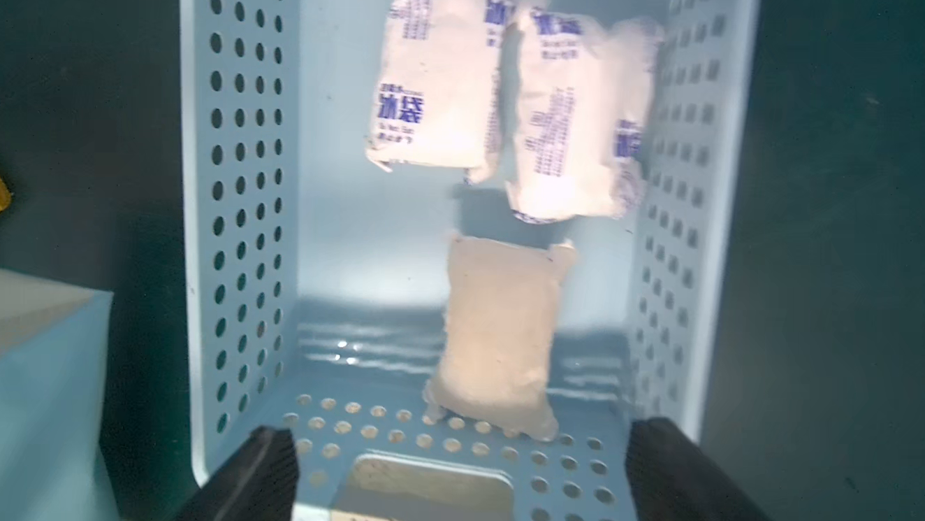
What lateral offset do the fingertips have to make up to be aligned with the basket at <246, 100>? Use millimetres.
Left by 102 millimeters
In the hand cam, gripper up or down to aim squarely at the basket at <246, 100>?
Up
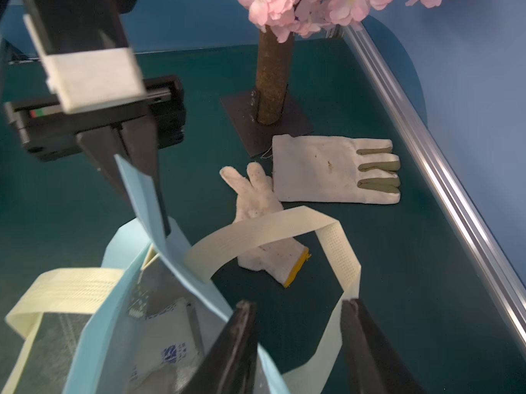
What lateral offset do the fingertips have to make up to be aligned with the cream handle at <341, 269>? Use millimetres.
Right by 29 millimeters
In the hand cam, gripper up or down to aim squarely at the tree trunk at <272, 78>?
Up
